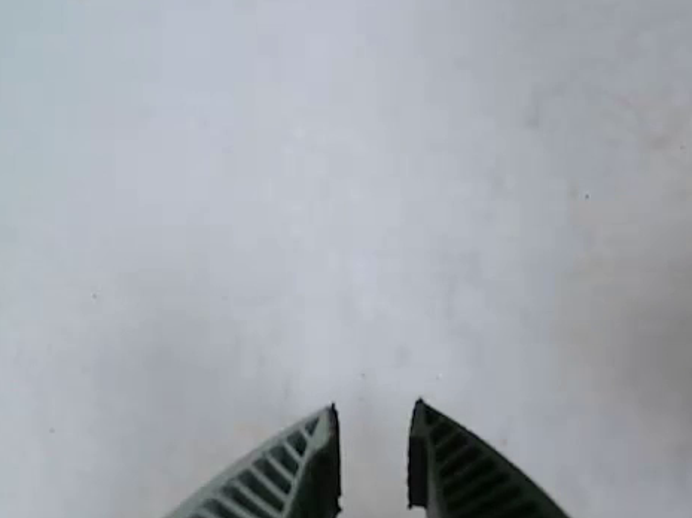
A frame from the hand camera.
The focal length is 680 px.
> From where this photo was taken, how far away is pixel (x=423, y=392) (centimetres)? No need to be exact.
18
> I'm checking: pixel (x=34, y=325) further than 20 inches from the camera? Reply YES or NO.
NO
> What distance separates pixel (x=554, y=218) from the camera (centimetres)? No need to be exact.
18
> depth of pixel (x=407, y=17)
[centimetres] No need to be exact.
22
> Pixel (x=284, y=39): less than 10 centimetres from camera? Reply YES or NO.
NO
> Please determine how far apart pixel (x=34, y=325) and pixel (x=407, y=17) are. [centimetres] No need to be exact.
16
